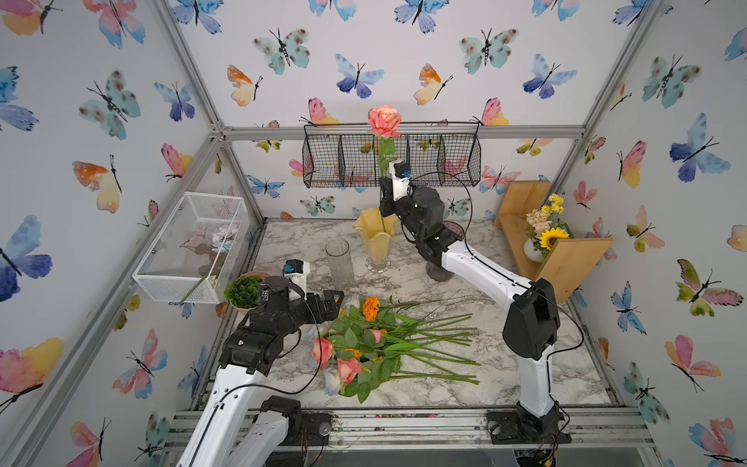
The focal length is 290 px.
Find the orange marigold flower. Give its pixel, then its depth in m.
(371, 306), 0.880 m
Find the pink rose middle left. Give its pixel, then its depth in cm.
(323, 348), 76.6 cm
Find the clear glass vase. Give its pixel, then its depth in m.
(337, 250), 0.955 m
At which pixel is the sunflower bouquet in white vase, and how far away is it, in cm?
(543, 234), 83.8 cm
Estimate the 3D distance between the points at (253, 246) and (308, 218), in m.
0.25
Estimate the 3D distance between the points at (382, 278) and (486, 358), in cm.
42.2
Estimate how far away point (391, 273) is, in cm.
107.0
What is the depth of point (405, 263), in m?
1.09
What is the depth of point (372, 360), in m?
0.81
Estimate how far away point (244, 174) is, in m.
1.09
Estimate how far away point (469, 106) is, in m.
0.92
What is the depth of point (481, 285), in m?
0.58
